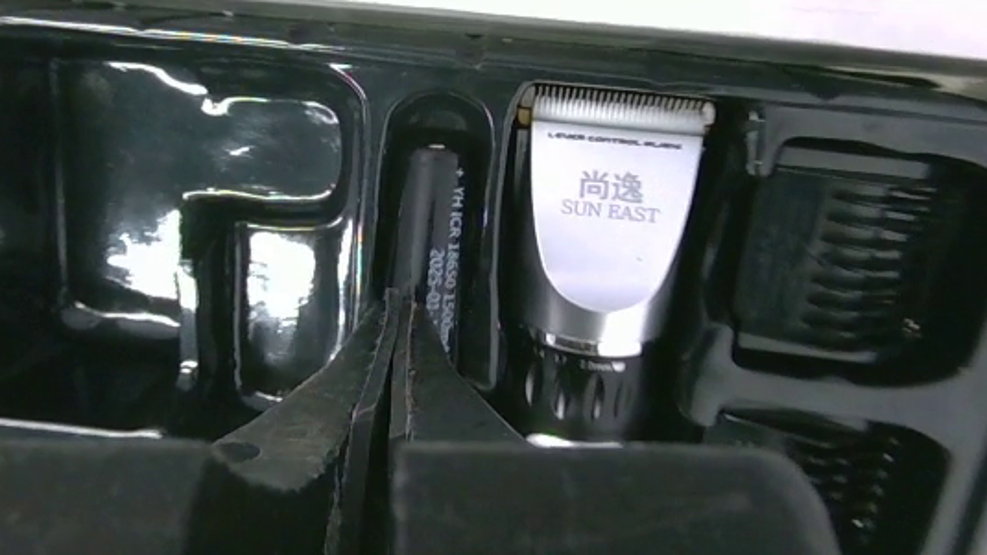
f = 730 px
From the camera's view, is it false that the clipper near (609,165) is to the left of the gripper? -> yes
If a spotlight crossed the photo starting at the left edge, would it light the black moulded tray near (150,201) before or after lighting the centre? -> before
